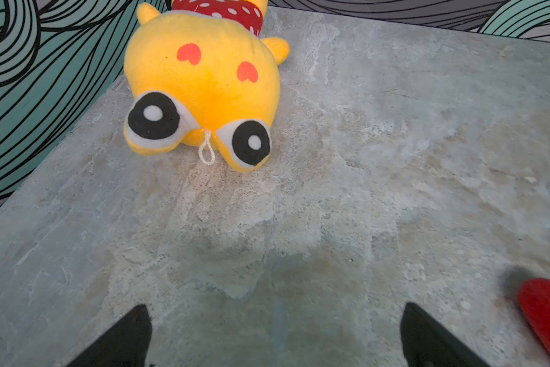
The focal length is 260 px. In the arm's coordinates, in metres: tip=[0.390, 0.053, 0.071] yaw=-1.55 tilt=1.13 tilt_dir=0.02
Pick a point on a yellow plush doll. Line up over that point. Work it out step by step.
Yellow plush doll: at (202, 88)
Where the gripper would land: (276, 335)
Error right in the image ~ -0.046 m
Error up in the image ~ 0.119 m
Image right, in the arm's axes = (cos(yaw), sin(yaw)) = (cos(-1.55), sin(-1.55)) = (0.021, -1.000)
Image up, in the arm's axes = (-sin(yaw), cos(yaw)) = (1.000, 0.021)
Move = error right * image right + error up * image up = -0.046 * (0.021, -1.000) + 0.119 * (1.000, 0.021) = (0.118, 0.048) m
Target = tip + move = (0.390, 0.053) + (0.118, 0.048) = (0.508, 0.101) m
Distance to move = sqrt(0.118**2 + 0.048**2) = 0.127 m
Lined up before the move (within 0.02 m)? 0.127 >= 0.02, so no
